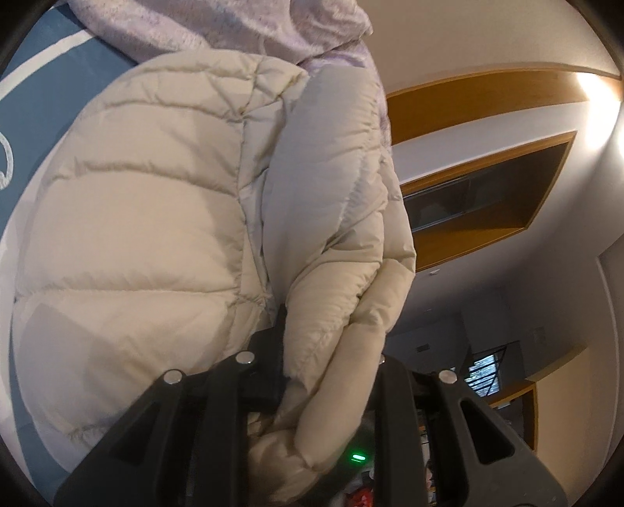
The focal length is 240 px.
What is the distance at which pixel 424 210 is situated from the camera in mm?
1533

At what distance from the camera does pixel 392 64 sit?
1.294 feet

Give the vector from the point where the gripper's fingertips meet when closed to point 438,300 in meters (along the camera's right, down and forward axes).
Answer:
(1.635, 0.536, 2.586)

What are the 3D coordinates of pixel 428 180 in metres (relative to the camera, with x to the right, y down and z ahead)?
(0.430, -0.273, 0.769)

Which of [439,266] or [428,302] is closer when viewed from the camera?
[439,266]

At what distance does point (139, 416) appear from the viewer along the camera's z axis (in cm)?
4.4

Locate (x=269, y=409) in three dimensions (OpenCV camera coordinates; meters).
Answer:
(-0.013, 0.050, 0.065)

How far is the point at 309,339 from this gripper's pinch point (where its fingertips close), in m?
0.056

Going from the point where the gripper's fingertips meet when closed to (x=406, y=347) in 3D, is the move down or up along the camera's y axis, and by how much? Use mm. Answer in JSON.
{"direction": "down", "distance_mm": 1816}

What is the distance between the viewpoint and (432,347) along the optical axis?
13.174ft

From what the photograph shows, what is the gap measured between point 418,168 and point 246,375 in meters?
0.835

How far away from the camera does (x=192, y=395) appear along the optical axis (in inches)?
2.44

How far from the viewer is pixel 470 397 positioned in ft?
0.170

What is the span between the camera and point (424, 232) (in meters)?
1.732

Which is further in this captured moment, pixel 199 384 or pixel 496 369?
pixel 496 369

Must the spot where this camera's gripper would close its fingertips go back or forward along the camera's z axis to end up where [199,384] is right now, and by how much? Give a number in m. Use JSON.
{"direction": "back", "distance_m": 0.064}

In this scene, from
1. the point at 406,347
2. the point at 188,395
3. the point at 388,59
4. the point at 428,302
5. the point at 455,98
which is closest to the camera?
the point at 188,395

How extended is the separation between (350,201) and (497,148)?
963mm

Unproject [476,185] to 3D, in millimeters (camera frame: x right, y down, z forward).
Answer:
(1152, -488, 1324)

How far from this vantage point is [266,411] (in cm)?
6.6

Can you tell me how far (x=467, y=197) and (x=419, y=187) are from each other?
988 mm

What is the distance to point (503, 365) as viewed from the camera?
2.957 metres

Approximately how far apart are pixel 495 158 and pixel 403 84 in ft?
1.785

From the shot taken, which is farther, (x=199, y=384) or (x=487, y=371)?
(x=487, y=371)

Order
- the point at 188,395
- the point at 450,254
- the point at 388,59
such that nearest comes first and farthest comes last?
the point at 188,395 < the point at 388,59 < the point at 450,254

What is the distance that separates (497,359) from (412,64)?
484.4cm
